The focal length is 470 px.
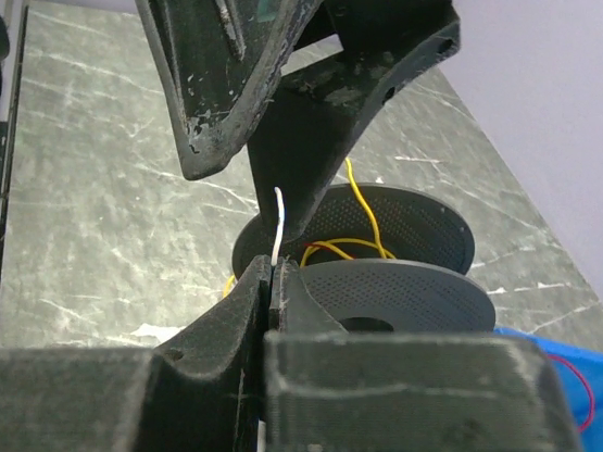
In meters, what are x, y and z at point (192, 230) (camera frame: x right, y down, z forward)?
(-0.113, 0.005, 0.490)

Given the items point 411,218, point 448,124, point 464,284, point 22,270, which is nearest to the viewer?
point 464,284

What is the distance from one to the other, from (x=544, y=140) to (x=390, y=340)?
79.2 cm

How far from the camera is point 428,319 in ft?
1.11

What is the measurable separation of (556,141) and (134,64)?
0.62 meters

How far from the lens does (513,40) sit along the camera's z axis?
0.77 metres

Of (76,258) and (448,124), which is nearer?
(76,258)

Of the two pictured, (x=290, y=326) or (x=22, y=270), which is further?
(x=22, y=270)

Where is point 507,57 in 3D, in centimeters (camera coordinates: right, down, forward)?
(34.5, -28.2, 78.0)

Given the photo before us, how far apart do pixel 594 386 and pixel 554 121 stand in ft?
1.37

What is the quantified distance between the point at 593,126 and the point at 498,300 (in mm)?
296

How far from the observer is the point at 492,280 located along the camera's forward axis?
0.60 m

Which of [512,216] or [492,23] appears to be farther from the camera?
[492,23]

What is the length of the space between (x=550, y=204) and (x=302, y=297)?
71.8cm

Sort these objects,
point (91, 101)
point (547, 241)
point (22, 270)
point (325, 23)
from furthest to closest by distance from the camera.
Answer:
point (547, 241) → point (91, 101) → point (22, 270) → point (325, 23)

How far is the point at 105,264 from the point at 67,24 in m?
0.39

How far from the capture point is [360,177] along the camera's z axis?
0.63 metres

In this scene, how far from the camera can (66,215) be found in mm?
451

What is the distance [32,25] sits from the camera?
1.957 ft

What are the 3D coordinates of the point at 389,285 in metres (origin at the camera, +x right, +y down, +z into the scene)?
(0.056, 0.037, 0.300)

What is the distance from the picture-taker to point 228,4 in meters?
0.14

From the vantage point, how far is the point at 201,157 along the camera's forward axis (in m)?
0.13

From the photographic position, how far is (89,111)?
1.771 ft
